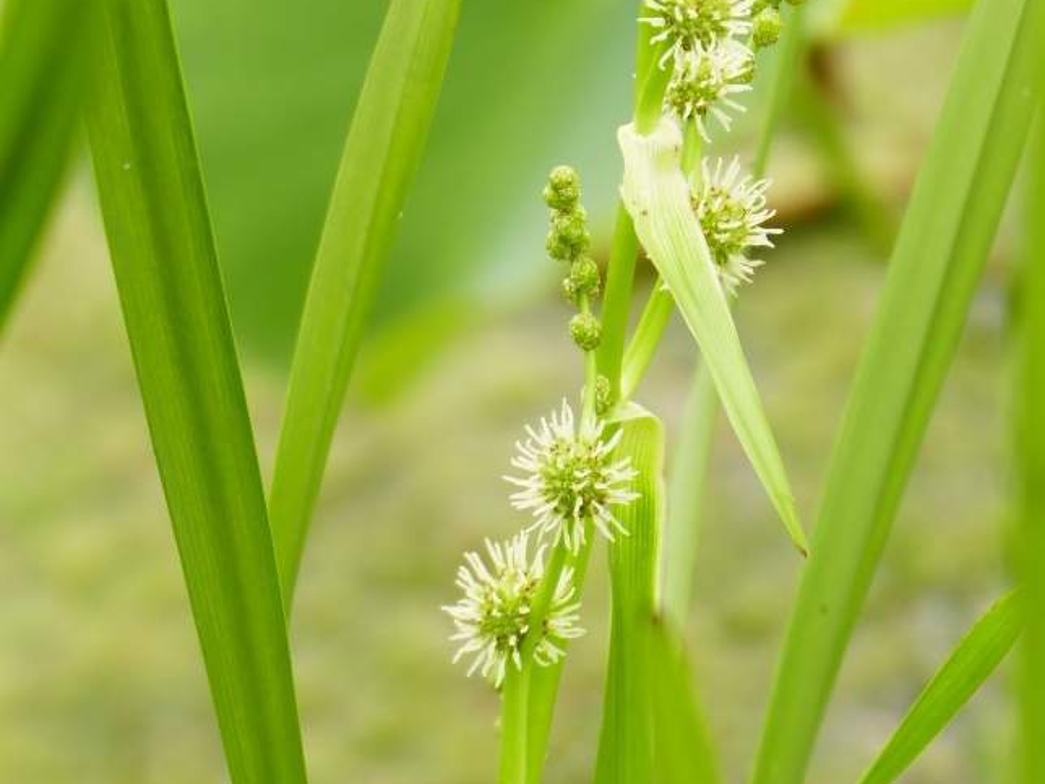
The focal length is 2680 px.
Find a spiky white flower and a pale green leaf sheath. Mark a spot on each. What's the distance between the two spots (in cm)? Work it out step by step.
Spiky white flower: pixel (510, 609), depth ~ 37.6 cm
Pale green leaf sheath: pixel (701, 296), depth ~ 35.4 cm
Difference across the image ~ 5.1 cm
Depth difference = 37.6 - 35.4 = 2.2 cm
Total distance = sqrt(difference across the image**2 + depth difference**2) = sqrt(5.1**2 + 2.2**2) = 5.6 cm
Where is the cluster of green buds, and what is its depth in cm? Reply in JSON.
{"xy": [573, 252], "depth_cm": 37.9}
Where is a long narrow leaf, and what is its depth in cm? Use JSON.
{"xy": [348, 317], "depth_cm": 38.7}
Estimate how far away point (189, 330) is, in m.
0.358
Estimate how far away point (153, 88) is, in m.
0.350
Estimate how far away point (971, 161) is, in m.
0.368
